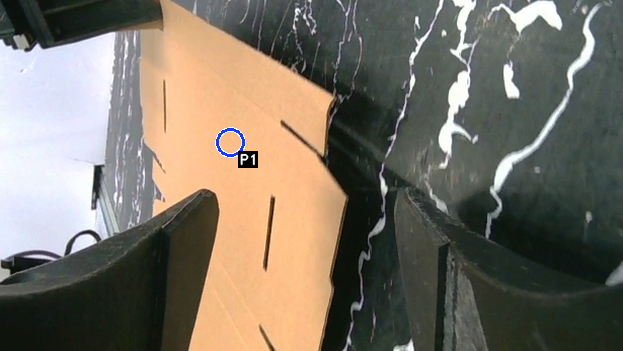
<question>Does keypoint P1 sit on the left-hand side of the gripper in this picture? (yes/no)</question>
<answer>Yes</answer>
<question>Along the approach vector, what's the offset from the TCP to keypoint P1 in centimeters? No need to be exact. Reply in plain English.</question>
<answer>10 cm more.</answer>
